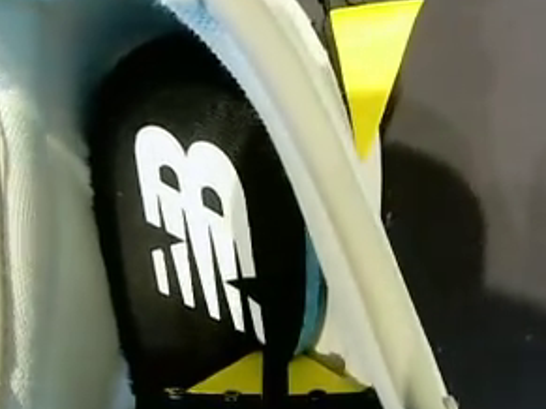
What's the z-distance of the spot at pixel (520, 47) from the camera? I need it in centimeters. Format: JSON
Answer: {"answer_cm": 11.3}
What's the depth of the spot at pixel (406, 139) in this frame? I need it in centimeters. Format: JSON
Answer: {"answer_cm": 12.2}
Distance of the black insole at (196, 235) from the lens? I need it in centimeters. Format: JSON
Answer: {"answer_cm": 10.3}
